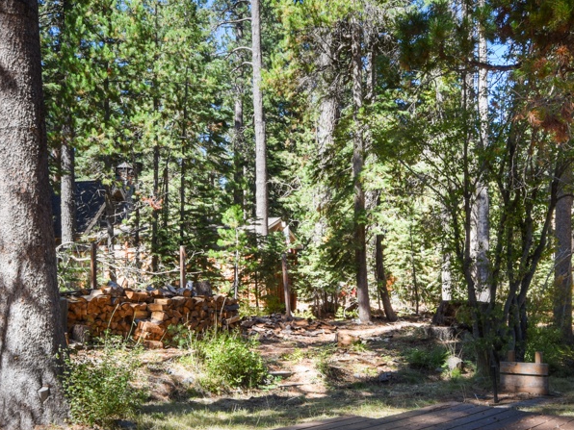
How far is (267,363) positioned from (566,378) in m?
4.37

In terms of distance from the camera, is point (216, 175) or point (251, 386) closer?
point (251, 386)

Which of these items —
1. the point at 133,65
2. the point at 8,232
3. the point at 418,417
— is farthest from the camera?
the point at 133,65

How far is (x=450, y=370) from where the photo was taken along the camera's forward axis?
33.9ft

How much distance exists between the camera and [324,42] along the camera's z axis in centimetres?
1680

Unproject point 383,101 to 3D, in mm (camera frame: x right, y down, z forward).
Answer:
(1930, -2196, 15079)

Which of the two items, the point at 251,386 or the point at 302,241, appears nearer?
the point at 251,386

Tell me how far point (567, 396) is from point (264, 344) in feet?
16.6

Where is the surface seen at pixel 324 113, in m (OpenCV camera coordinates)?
(0.91, -2.38, 18.43)

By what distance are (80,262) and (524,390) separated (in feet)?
30.1

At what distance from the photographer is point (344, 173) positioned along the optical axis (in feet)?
48.0

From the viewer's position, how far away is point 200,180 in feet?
65.3

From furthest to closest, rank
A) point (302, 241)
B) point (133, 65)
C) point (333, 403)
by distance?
point (302, 241) → point (133, 65) → point (333, 403)

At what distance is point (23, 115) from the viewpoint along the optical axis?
21.9ft

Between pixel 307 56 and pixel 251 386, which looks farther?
pixel 307 56

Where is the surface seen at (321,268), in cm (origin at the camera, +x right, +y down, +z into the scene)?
(83, 134, 1782)

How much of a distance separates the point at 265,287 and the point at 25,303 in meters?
12.2

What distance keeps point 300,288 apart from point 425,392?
31.2 feet

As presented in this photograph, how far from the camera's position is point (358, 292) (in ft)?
53.4

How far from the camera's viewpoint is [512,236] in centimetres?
893

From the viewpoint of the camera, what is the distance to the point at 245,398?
8.69 m

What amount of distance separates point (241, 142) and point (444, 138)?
13.0 m

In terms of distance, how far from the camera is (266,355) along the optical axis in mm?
10938
